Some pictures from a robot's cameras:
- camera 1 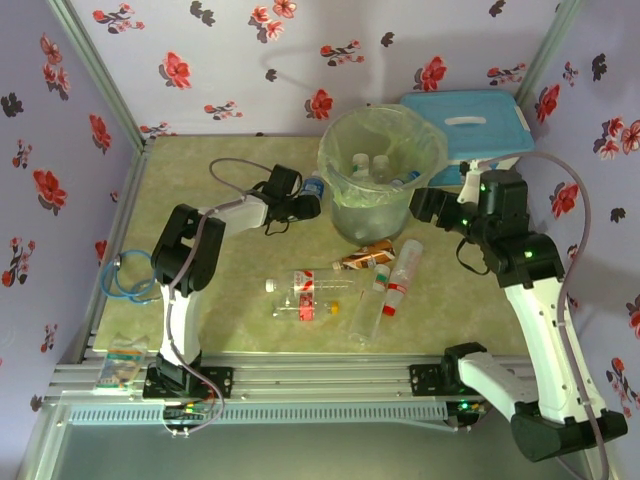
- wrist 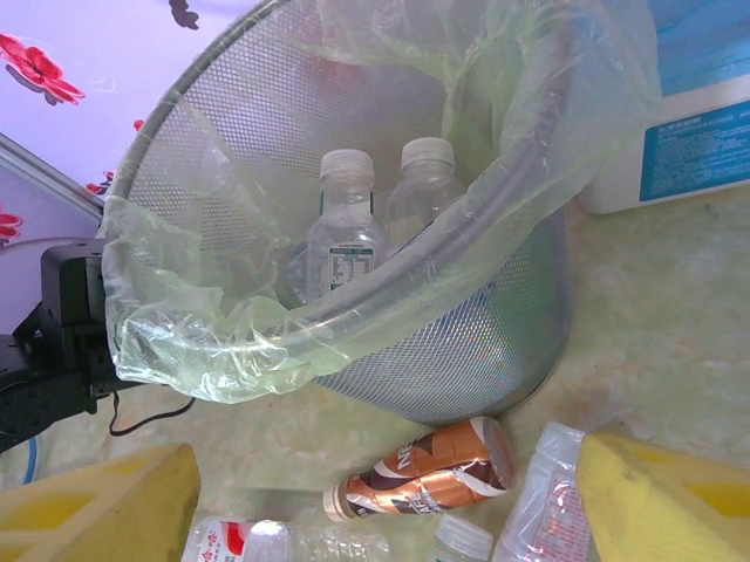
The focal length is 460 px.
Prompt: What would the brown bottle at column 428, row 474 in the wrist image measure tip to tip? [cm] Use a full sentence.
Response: A ruler laid along the brown bottle at column 428, row 474 in the wrist image would read about 16.6 cm.

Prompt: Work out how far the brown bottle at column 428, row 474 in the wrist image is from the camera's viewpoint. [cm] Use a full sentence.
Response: Looking through the camera, the brown bottle at column 428, row 474 in the wrist image is about 34.0 cm away.

